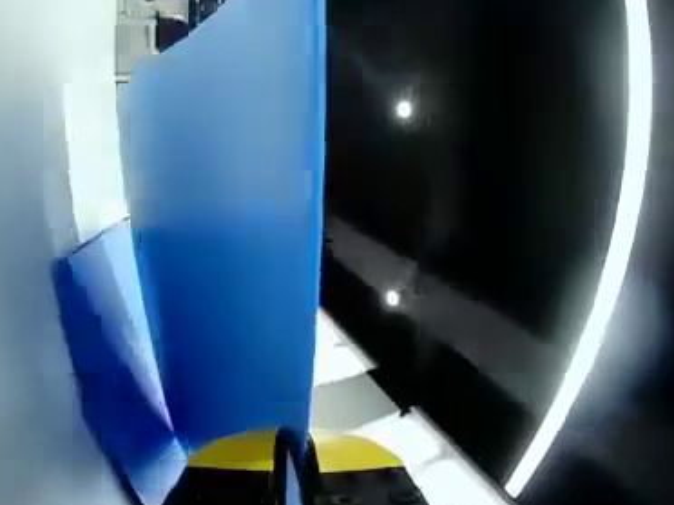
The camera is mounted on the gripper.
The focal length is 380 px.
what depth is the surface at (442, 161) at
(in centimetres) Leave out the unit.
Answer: 276.6
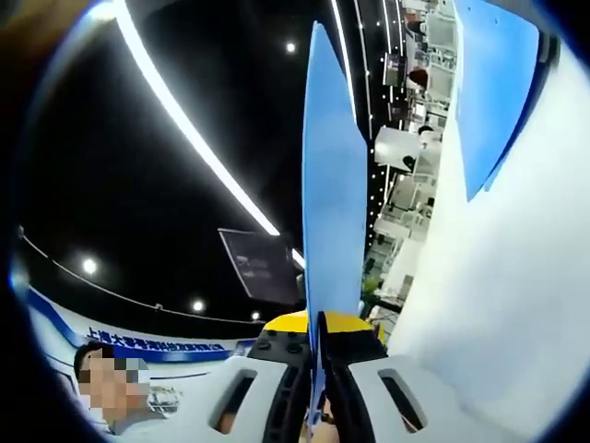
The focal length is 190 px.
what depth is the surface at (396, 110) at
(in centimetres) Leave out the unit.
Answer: 293.7
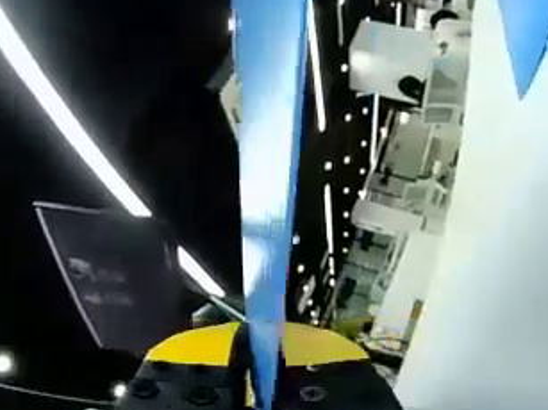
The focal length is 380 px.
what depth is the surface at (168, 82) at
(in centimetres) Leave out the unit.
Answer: 289.1
